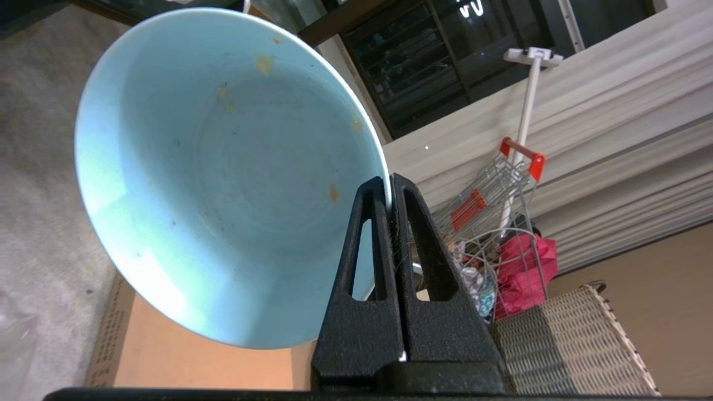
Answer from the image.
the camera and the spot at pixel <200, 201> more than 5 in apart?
yes
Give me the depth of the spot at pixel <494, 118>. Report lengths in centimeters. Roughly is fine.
157
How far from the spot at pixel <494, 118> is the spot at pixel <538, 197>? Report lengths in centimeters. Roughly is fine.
41
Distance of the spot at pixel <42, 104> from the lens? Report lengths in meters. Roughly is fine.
0.69
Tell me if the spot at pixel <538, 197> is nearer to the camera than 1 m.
no
